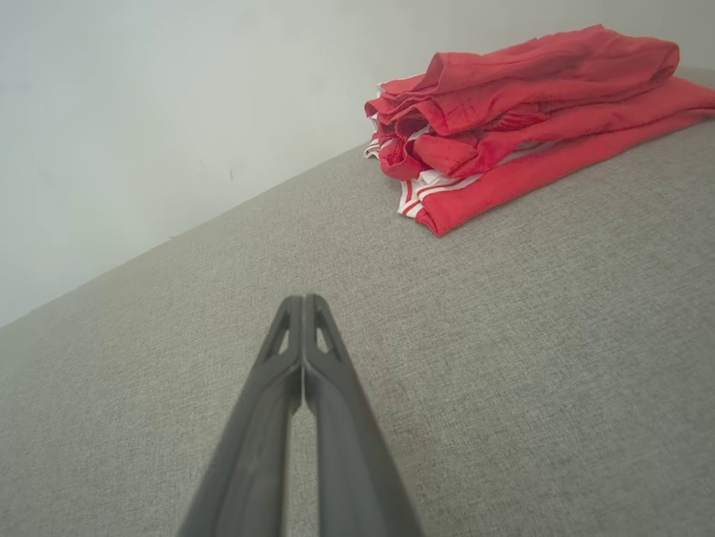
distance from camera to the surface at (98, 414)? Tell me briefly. Roughly 22.5 cm from the viewpoint.
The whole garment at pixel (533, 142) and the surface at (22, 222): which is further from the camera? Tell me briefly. The surface at (22, 222) is further away.
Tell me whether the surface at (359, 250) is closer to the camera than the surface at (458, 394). nope
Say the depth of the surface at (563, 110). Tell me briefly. Close to 24.9 cm.
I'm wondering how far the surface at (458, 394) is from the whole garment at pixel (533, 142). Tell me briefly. Around 18.4 cm.
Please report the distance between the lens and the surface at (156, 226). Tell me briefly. Roughly 62.3 cm.
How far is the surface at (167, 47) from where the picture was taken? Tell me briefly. Looks like 50.6 cm.
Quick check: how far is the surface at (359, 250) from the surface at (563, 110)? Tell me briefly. Best guess: 15.4 cm.
